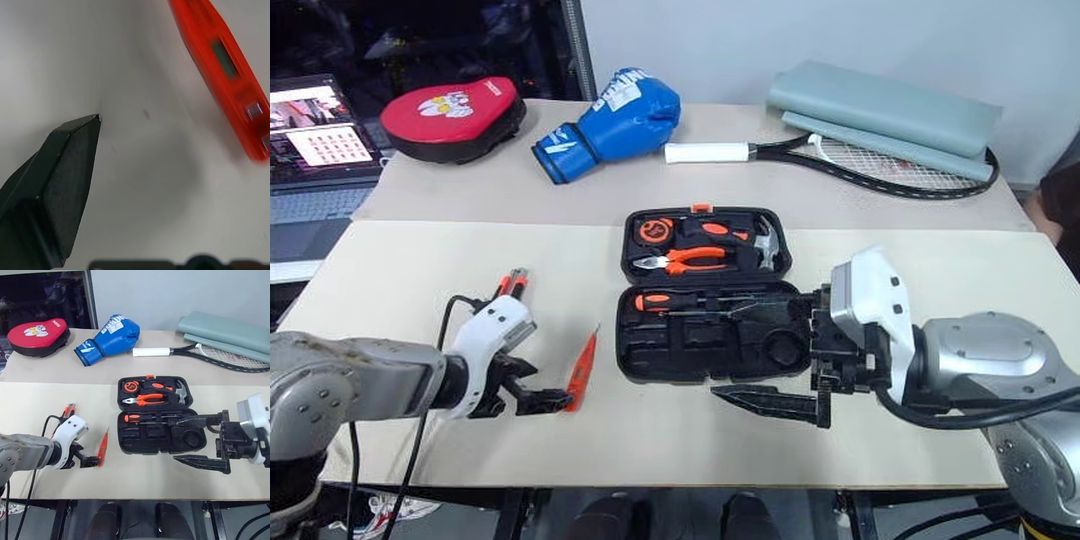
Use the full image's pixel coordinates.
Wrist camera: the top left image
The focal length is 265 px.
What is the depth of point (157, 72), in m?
0.110
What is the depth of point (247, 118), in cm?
10.2
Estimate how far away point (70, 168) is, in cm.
7.3
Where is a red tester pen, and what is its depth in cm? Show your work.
Pixel: (222, 63)
Endpoints: (194, 61), (234, 39)
Span in the image = sqrt((234 - 194)^2 + (61 - 39)^2) = 46 px
Physical span ≈ 1.7 cm
Depth = focal length * physical span / span in the image = 265 * 1.7 / 46 = 9.8 cm
